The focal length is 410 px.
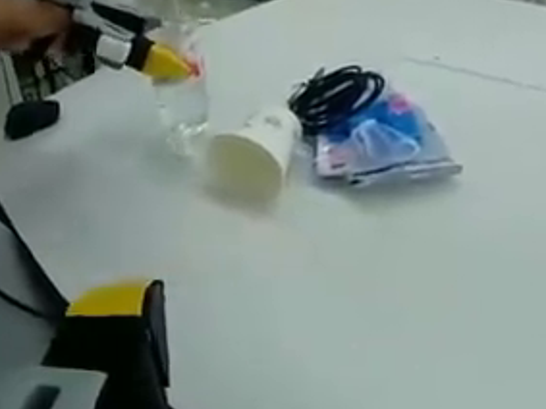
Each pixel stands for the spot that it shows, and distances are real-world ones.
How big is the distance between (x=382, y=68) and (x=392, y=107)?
0.197 metres

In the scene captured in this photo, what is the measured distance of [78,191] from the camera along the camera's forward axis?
40.6 centimetres

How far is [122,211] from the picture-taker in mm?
378

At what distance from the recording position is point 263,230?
34.3 centimetres

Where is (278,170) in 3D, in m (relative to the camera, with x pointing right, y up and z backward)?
(0.005, 0.028, -0.343)

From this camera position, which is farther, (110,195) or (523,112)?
(523,112)

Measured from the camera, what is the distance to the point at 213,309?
28.7 cm

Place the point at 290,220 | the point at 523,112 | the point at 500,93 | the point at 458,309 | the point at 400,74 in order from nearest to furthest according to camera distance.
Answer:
the point at 458,309
the point at 290,220
the point at 523,112
the point at 500,93
the point at 400,74

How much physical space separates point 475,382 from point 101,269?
28.8 cm

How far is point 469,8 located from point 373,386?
907 millimetres

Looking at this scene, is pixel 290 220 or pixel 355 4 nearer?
pixel 290 220

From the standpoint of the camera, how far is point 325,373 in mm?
239

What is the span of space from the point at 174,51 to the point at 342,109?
182 millimetres

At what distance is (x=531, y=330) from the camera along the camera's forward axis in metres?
0.226

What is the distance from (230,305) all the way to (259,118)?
0.561 feet

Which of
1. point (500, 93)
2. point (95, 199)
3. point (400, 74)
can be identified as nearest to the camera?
point (95, 199)

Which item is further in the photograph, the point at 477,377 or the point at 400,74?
the point at 400,74

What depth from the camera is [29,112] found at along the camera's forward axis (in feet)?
1.684

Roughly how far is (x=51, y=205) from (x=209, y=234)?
0.627ft

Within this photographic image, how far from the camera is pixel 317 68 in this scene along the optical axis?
0.588 m

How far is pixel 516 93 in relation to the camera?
0.467 meters

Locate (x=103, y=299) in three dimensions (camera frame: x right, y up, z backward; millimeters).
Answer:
(-47, -27, -103)

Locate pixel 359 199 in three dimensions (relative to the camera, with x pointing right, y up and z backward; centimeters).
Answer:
(7.6, 0.4, -35.6)
